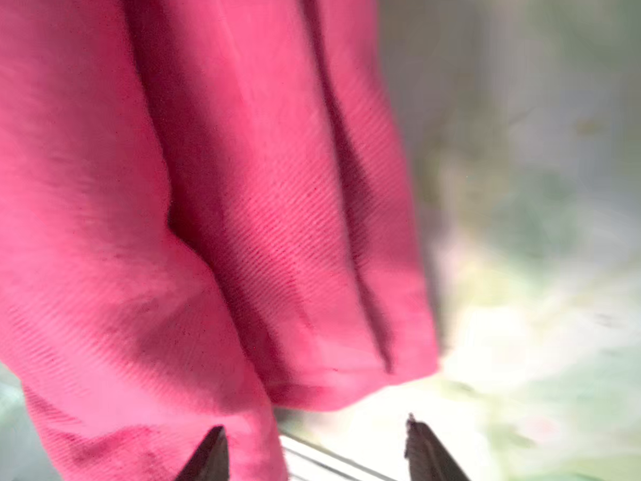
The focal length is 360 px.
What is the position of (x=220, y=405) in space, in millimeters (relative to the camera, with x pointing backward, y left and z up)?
(-120, 34, -51)

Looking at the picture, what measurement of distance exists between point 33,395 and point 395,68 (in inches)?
6.12

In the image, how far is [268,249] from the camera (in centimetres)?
11.1

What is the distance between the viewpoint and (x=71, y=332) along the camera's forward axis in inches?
3.61

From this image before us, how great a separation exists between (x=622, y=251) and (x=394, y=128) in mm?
80

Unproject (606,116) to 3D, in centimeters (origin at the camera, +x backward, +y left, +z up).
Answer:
(-9.6, -7.4, 3.0)

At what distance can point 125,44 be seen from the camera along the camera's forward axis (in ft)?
0.26

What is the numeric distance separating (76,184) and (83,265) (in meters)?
0.02

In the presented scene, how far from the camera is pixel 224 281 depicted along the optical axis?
12.3 cm

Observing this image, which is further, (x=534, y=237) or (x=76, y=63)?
(x=534, y=237)

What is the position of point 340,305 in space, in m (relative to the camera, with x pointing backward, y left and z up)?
(-0.121, -0.006, -0.020)

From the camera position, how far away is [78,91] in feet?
0.23

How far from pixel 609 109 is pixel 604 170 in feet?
0.05

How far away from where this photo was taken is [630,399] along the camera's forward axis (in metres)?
0.14

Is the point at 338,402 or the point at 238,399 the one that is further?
the point at 338,402

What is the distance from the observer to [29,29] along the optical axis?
0.207ft

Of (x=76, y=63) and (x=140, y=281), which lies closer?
(x=76, y=63)

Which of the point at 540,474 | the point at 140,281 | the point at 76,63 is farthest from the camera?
the point at 540,474

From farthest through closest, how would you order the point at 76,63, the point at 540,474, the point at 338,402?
the point at 540,474, the point at 338,402, the point at 76,63

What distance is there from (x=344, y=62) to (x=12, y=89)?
0.07 m

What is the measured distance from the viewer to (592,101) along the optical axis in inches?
3.74

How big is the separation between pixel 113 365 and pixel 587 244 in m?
0.14

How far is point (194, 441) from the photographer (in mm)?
140
